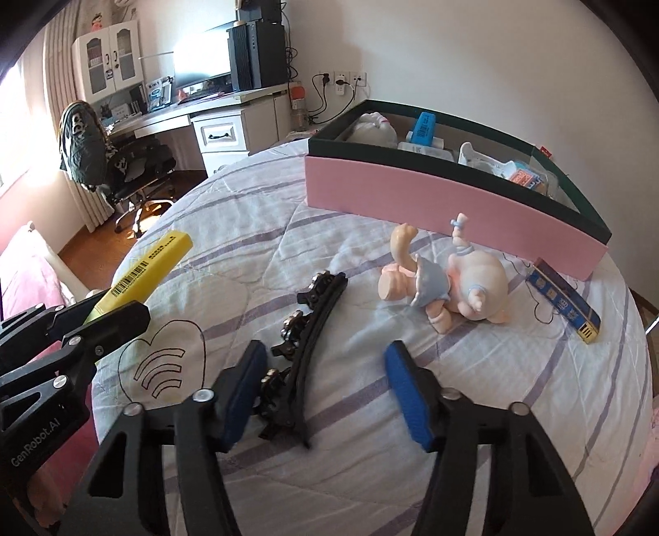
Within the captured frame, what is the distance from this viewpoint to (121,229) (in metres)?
1.442

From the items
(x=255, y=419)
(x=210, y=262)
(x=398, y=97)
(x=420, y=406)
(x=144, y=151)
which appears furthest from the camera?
(x=144, y=151)

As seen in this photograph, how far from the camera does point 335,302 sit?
136 millimetres

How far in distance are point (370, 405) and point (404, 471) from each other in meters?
0.035

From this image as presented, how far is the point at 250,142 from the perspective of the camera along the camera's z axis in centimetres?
93.8

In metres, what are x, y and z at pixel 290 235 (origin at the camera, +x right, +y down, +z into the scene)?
(-0.025, -0.034, 0.178)

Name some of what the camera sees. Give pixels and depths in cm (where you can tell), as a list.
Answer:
- pink box [433, 202]: 16.7 cm
- black hair clip [307, 342]: 11.7 cm
- small baby doll [445, 285]: 12.2 cm
- narrow blue-and-yellow packet [564, 301]

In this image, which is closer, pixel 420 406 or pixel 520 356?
pixel 420 406

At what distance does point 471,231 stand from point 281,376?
0.553 feet

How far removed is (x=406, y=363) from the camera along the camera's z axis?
95 millimetres

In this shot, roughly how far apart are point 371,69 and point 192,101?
974 millimetres

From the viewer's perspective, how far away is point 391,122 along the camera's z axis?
0.315 meters

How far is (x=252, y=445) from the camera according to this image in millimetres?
89

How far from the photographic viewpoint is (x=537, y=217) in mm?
136

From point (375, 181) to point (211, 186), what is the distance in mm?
171

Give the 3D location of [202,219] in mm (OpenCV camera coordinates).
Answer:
(-105, -54, 194)

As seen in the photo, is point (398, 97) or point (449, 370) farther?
point (398, 97)

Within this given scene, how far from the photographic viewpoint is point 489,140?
27.6cm
